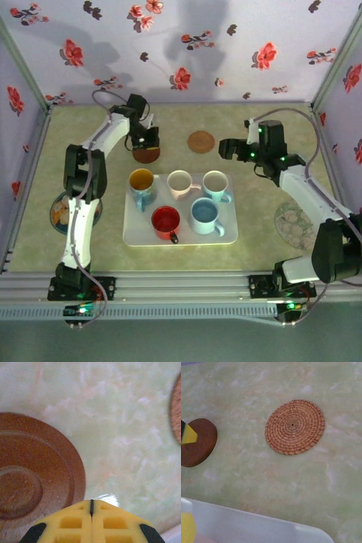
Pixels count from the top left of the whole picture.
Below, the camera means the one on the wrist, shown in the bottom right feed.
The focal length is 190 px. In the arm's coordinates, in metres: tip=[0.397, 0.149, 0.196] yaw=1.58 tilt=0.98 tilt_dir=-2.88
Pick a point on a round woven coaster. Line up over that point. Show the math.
Round woven coaster: pixel (294, 427)
Where the gripper would land: (338, 536)
Gap right in the picture ≈ -0.047 m
Gap up in the picture ≈ 0.173 m
Picture right, in the arm's axes = (cos(yaw), sin(yaw)) = (cos(1.58), sin(1.58)) = (-0.009, 1.000)
Picture up, in the arm's axes = (-sin(yaw), cos(yaw)) = (-1.000, -0.009)
Move = gap right * picture right + gap up * picture up = -0.047 * (-0.009, 1.000) + 0.173 * (-1.000, -0.009) = (-0.173, -0.049) m
New position = tip + move = (0.397, 0.149) + (-0.173, -0.049) = (0.224, 0.100) m
Distance to move = sqrt((-0.173)^2 + (-0.049)^2) = 0.180 m
Lined up before the move (within 0.02 m)? 0.180 >= 0.02, so no
